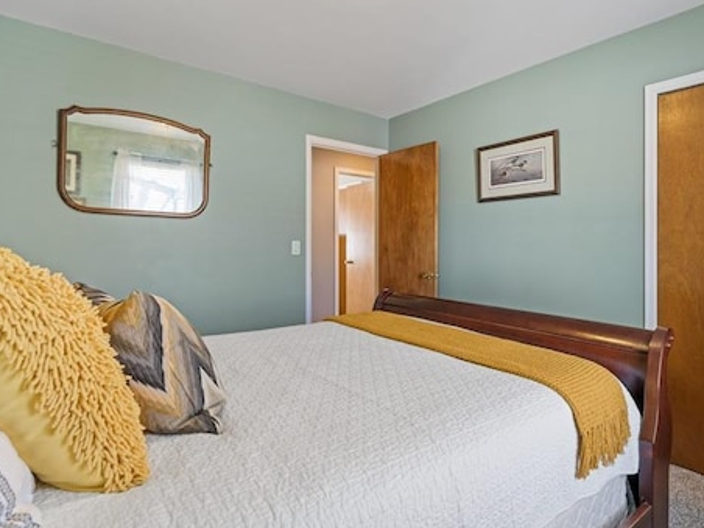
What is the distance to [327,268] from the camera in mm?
4569

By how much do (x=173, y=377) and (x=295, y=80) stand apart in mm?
2573

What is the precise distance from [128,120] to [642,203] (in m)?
3.19

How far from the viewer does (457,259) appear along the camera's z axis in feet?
10.4

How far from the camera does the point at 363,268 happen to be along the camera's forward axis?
495cm

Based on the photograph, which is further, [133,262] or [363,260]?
[363,260]

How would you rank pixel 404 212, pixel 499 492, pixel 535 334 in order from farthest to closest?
1. pixel 404 212
2. pixel 535 334
3. pixel 499 492

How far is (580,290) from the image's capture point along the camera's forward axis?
2.31 metres

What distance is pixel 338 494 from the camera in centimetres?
75

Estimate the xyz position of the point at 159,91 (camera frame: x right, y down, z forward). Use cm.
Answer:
(-126, -118, 277)

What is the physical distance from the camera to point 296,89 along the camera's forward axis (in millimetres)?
3164

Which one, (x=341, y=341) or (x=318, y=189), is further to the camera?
(x=318, y=189)

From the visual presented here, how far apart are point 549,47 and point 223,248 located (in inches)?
104

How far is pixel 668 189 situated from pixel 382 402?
6.42 feet

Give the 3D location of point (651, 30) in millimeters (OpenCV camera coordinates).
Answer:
(1702, -1325, 1894)

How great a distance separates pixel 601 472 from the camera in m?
1.05

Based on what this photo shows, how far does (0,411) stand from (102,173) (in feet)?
7.53

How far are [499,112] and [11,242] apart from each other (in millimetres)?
3152

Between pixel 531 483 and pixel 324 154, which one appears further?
pixel 324 154

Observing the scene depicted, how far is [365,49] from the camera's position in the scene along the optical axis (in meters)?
2.44

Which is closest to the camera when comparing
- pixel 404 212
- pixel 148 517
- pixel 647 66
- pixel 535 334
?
pixel 148 517

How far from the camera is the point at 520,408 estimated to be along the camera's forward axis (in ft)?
3.28

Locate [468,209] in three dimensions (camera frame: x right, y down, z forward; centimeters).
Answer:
(97, -45, 305)
